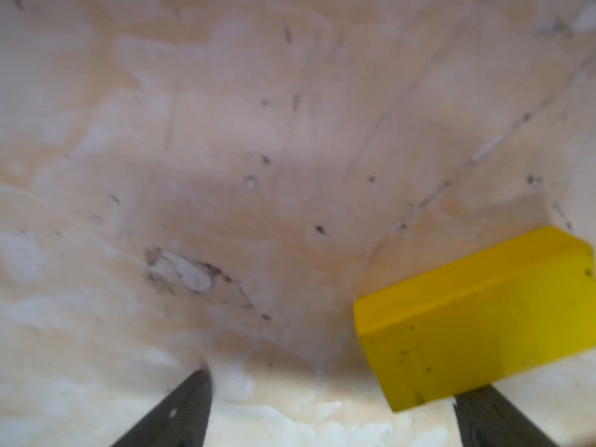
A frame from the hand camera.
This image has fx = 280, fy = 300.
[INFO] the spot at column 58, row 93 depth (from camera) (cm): 7.4
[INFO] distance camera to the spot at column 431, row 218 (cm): 7.4
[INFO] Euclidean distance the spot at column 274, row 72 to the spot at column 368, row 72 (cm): 2.3
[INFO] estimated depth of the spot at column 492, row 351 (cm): 6.7
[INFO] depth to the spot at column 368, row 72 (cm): 6.5
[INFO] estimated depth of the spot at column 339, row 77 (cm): 6.7
